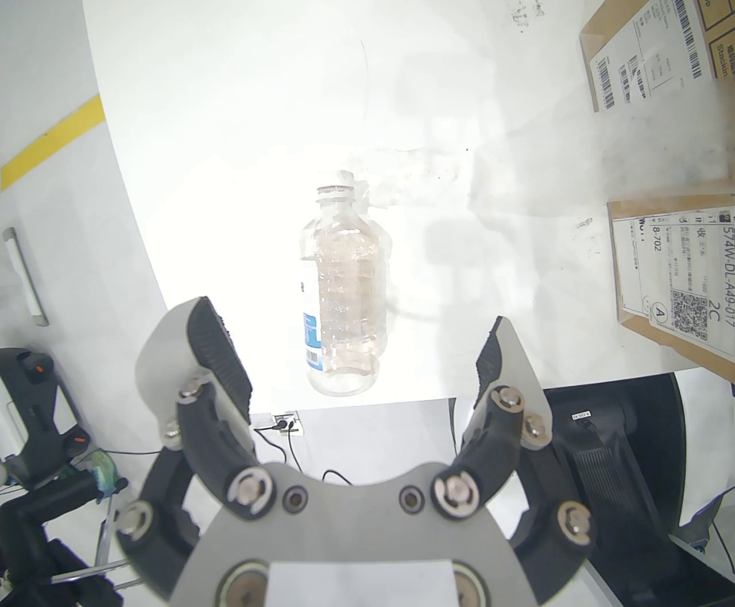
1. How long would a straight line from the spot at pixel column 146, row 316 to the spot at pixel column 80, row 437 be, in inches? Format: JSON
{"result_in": 35.9}
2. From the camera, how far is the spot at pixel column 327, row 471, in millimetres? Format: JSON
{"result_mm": 1086}
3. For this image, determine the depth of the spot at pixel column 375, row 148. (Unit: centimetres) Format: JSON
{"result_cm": 23.5}
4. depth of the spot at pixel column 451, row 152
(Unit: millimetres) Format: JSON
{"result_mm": 226}
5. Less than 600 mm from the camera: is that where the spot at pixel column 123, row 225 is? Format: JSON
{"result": false}
